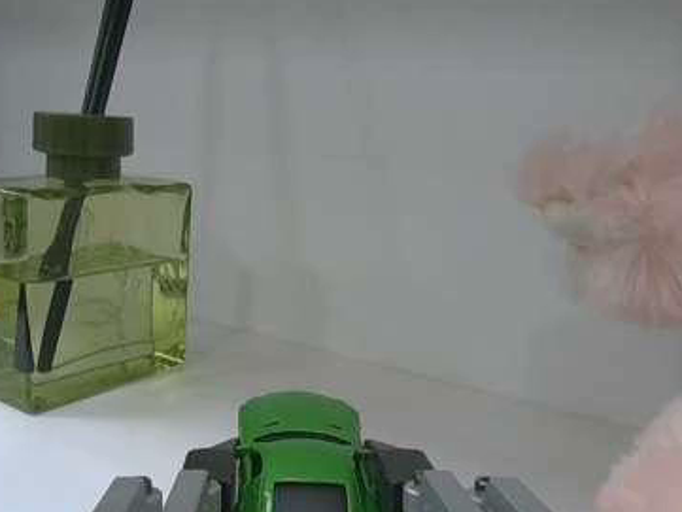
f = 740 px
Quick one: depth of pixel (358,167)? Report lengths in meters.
0.37 m.
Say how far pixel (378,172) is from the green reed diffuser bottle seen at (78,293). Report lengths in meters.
0.16 m.
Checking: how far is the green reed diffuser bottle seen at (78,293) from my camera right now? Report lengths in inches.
11 in.
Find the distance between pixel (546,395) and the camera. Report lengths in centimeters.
34 cm.
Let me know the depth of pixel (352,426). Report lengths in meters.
0.22 m.
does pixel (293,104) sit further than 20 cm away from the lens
Yes.
